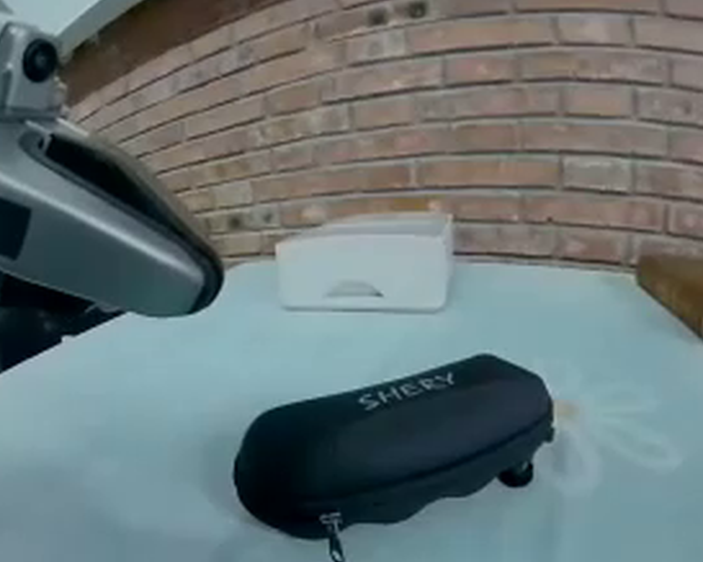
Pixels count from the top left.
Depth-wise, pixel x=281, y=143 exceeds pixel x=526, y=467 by 25.5 in.
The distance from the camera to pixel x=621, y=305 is 17.6 in.
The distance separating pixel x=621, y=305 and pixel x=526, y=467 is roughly 14.3 in.
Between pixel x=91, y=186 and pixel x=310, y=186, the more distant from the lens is pixel x=310, y=186.
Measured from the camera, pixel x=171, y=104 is 35.8 in away.
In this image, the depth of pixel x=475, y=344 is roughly 14.1 in.
